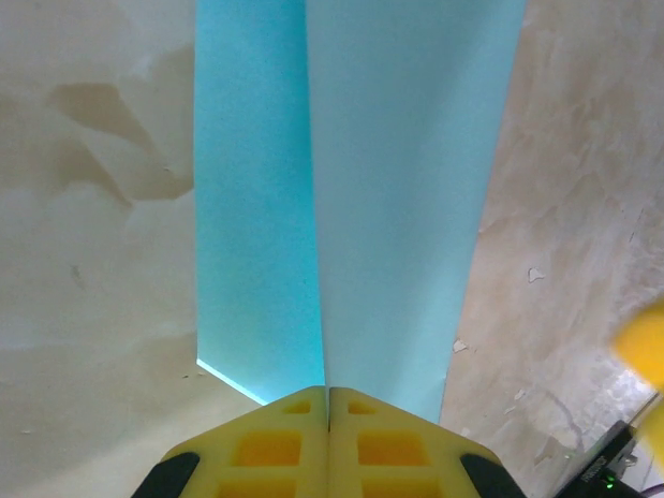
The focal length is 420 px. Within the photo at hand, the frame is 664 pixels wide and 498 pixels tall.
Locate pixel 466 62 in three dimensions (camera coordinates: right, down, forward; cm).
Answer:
(3.7, -5.1, 11.7)

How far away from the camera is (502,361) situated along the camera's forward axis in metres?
0.193

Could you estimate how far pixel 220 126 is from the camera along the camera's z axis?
8.1 centimetres

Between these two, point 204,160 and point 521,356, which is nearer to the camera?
point 204,160

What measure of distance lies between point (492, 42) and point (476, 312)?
0.310ft

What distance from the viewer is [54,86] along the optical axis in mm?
63

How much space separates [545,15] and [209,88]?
0.116 meters

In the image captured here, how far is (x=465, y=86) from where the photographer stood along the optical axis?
0.120 meters

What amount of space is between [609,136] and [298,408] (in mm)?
190

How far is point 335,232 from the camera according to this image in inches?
4.18

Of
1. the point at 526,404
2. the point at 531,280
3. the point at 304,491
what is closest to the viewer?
the point at 304,491

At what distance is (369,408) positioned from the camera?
80 millimetres

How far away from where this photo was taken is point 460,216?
13.8 cm

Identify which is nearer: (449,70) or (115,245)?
(115,245)

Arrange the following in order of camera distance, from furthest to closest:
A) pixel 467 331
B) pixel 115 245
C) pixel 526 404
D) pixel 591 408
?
1. pixel 591 408
2. pixel 526 404
3. pixel 467 331
4. pixel 115 245

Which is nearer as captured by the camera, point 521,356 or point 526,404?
point 521,356

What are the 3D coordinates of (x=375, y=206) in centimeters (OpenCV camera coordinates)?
(1.2, -1.1, 11.2)

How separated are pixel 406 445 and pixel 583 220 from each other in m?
0.174

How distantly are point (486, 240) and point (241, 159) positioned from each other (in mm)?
101

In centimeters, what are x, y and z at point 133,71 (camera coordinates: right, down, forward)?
(-3.3, -2.9, 6.9)

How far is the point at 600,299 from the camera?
9.95 inches

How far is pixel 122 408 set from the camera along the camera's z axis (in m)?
0.085

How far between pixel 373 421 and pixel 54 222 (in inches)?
2.52
